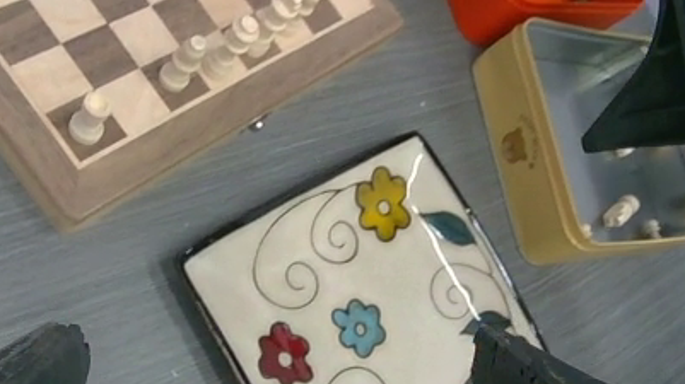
- If the photo were flipped horizontally, which side would the pale pawn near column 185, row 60 be on, left or right? Answer in JSON.
- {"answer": "right"}
- Is the pale pawn most distant from the right or left edge of the photo? Answer in JSON.
- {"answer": "right"}
